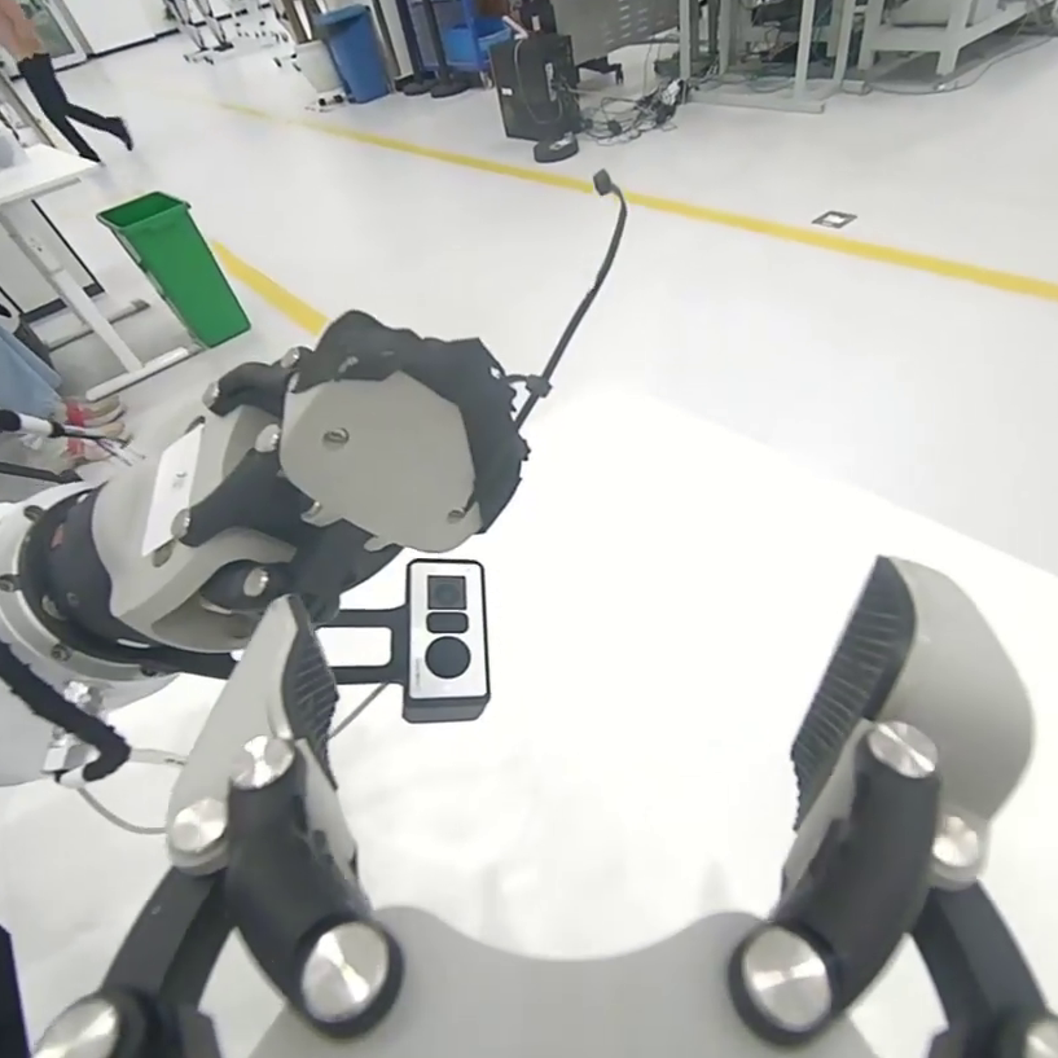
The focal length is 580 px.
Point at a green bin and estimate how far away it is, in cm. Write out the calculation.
Position in the image: (154, 227)
Endpoints: (156, 285), (206, 244)
Size in the image = √((206 − 156)² + (285 − 244)²) = 65 px
Real size ≈ 22.7 cm
Distance from the camera = focal length × real size / size in the image = 580 × 22.7 / 65 = 202.6 cm
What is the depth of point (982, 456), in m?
1.346
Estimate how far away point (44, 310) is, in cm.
247.6
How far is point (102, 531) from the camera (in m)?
0.171
